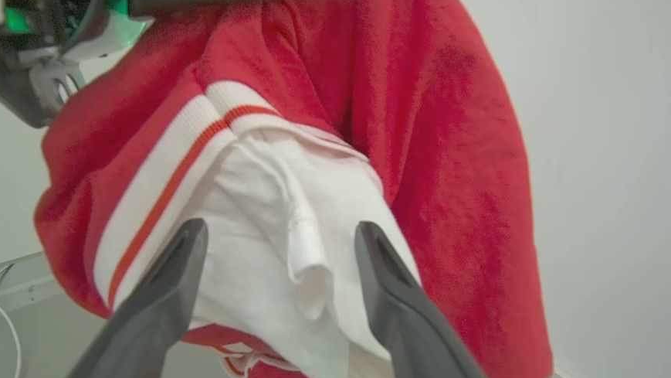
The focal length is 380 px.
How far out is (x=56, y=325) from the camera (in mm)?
540

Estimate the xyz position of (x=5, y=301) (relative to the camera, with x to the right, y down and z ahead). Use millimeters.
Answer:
(-570, 193, 569)

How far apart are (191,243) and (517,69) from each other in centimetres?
64.3

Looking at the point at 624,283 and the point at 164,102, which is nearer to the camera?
the point at 164,102

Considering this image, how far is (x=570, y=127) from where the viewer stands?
0.587 m

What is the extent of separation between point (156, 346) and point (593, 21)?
64.8 centimetres

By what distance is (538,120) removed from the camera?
0.616 metres

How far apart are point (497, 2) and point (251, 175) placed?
0.643 metres

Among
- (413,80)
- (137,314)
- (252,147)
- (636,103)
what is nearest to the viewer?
(137,314)

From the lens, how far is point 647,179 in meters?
0.534

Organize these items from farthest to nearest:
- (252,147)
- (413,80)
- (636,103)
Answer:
(636,103) > (413,80) > (252,147)

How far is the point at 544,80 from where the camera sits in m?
0.595

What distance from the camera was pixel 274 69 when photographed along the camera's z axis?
12.0 cm

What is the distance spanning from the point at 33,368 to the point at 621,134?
2.852ft

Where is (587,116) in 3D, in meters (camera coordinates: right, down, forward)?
(0.349, -0.101, 0.568)

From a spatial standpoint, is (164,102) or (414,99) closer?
(164,102)

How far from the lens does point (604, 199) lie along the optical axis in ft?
1.886

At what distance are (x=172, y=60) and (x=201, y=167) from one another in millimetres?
37

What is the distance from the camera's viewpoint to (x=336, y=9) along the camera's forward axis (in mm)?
130

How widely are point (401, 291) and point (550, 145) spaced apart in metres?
0.617

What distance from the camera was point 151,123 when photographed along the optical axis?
10.5cm

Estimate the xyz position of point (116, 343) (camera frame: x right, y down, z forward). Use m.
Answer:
(-0.041, 0.029, 0.064)

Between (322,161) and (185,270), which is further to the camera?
(322,161)
